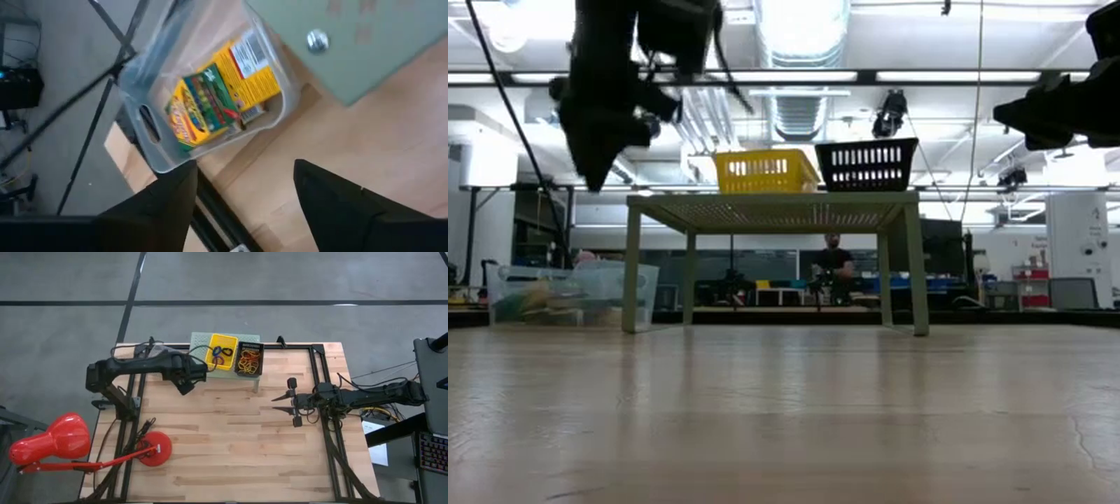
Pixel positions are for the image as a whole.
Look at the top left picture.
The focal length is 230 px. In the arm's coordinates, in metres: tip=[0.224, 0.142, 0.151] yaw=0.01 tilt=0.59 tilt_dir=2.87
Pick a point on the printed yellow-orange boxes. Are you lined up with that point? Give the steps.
Printed yellow-orange boxes: pixel (219, 91)
Spot straight below the gripper: (319, 120)
Gap right in the picture ~ -0.102 m
Gap up in the picture ~ 0.031 m
Picture right, in the arm's axes = (cos(yaw), sin(yaw)) = (cos(0.01), sin(0.01)) = (1.000, 0.010)
Picture up, in the arm's axes = (-sin(yaw), cos(yaw)) = (-0.010, 1.000)
Move = gap right * picture right + gap up * picture up = -0.102 * (1.000, 0.010) + 0.031 * (-0.010, 1.000) = (-0.102, 0.030) m
Goal = tip + move = (0.224, 0.142) + (-0.102, 0.030) = (0.122, 0.172) m
Length of the move = sqrt((-0.102)**2 + 0.030**2) = 0.106 m
Lined up (within 0.02 m)? 0.106 >= 0.02, so no
